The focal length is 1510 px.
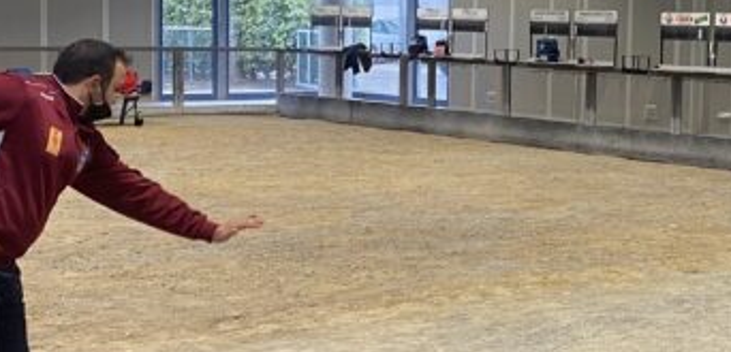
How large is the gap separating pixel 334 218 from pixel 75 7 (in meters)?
13.3

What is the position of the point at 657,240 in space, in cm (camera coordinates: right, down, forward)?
(220, 48, 1135)

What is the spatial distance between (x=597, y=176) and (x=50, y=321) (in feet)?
30.0

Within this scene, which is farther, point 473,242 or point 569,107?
point 569,107

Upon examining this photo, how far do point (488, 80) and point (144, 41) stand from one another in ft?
22.1

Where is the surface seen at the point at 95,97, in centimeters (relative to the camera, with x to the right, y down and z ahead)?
(-82, -24, 463)

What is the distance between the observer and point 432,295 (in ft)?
29.6

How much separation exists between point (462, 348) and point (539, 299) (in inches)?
57.8

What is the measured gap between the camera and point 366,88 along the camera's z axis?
24.0 metres

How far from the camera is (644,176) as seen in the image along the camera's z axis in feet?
54.0

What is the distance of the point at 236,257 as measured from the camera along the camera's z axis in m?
10.4

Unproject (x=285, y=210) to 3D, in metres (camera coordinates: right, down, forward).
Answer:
(-0.68, 0.29, 12.91)

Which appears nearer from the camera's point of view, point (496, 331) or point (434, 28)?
point (496, 331)

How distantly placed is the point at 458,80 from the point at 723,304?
13331 mm

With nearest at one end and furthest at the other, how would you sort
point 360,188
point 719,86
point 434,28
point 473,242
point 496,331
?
point 496,331 → point 473,242 → point 360,188 → point 719,86 → point 434,28

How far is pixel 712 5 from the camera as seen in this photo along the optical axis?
20451 millimetres

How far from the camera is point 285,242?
11.1m

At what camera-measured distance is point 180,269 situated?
988 centimetres

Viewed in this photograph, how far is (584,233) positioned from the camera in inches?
458

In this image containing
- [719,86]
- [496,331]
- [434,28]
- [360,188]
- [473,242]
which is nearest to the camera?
[496,331]

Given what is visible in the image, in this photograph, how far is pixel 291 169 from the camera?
16338 mm

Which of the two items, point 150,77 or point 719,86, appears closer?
point 719,86

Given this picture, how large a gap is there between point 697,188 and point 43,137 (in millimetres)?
11634
